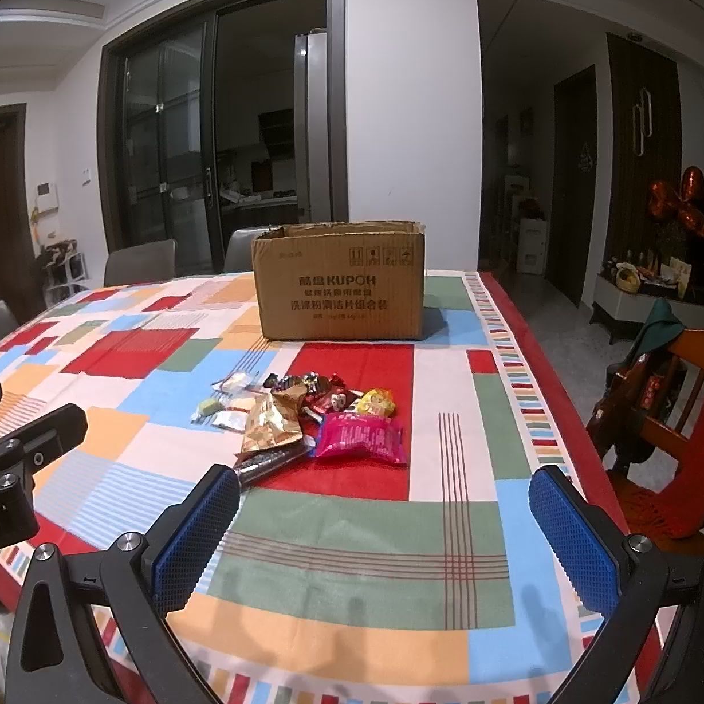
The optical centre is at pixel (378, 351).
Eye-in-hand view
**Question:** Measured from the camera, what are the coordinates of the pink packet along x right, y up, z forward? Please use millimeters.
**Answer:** (-33, -62, 298)

